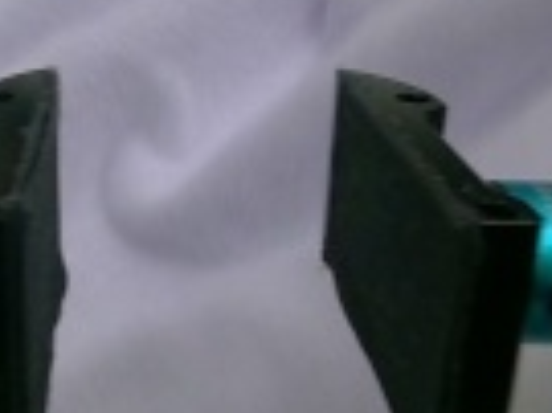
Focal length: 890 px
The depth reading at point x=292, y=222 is 264 millimeters.
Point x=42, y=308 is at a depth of 85 millimeters.
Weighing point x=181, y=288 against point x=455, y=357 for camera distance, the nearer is point x=455, y=357.
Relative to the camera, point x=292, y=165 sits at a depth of 266 millimeters.
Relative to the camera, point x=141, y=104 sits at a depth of 283 millimeters.
